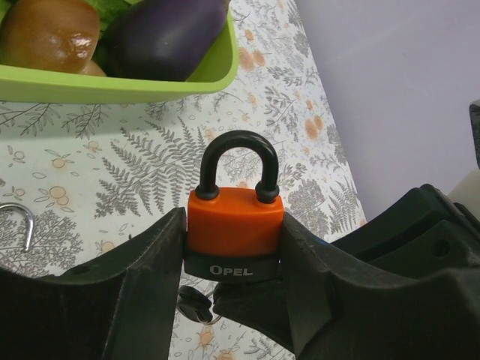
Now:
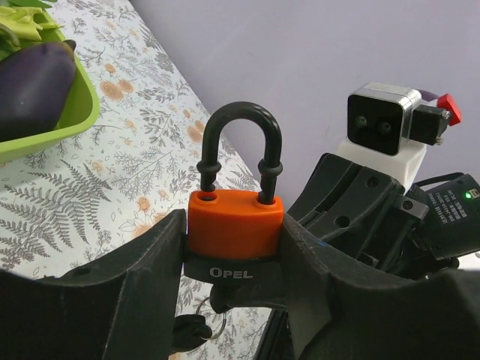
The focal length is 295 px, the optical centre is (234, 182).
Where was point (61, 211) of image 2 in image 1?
[164, 171]
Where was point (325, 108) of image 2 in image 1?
out of view
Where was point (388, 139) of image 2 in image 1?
moved
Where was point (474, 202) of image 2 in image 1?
out of view
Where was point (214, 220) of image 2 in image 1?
moved
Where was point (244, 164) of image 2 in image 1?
[352, 178]
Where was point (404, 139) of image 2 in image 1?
out of view
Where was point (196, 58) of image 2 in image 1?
[336, 47]
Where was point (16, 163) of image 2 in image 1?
[137, 108]
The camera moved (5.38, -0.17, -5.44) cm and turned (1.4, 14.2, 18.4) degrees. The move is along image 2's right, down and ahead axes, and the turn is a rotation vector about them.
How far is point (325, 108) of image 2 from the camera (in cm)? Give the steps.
Same point in image 1: out of view, so can't triangulate
Depth by eye ≈ 64.9 cm
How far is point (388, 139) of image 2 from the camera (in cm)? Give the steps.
Same point in image 1: it moved, so can't triangulate
Depth by eye ≈ 20.0 cm
